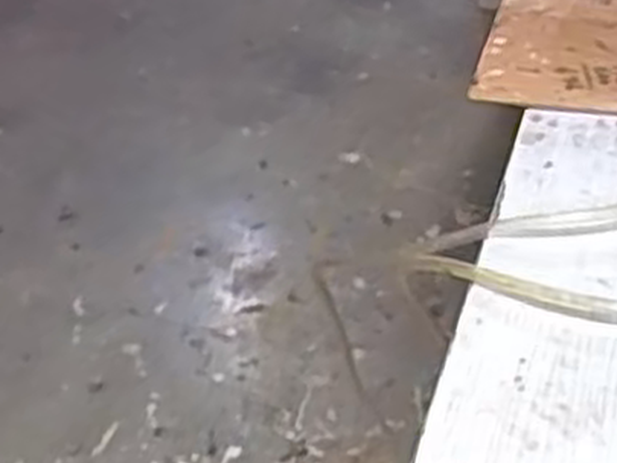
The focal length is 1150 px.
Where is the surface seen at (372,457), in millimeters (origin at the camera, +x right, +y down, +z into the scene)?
(91, 317, 1641)

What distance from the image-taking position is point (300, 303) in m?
1.95

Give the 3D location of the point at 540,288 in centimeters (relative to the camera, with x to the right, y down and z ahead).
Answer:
(12.8, 3.2, 63.0)

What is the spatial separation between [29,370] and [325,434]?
50.8cm

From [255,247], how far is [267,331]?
0.21 meters

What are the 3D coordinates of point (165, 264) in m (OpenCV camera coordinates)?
(-0.246, 0.056, 2.065)

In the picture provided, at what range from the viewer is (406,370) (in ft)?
6.02

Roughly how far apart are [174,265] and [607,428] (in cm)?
154.5

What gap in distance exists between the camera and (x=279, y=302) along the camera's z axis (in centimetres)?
197.1

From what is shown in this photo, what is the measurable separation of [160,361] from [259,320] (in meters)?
0.17

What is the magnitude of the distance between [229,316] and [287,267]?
14.1 centimetres

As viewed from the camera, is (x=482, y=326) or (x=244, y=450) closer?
(x=482, y=326)

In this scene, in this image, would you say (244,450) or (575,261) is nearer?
(575,261)

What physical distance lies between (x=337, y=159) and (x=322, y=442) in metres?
0.66

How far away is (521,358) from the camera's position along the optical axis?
60.1 cm

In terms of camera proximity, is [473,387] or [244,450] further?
[244,450]

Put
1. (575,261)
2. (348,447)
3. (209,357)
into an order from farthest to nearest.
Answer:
(209,357) > (348,447) > (575,261)

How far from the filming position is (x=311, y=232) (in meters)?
2.04

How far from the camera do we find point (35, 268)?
2.12 m

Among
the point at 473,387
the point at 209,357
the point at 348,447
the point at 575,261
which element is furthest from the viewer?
the point at 209,357

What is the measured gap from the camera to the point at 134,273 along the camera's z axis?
6.630 ft

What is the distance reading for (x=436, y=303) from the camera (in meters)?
1.88

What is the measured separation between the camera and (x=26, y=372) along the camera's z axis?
6.271 feet
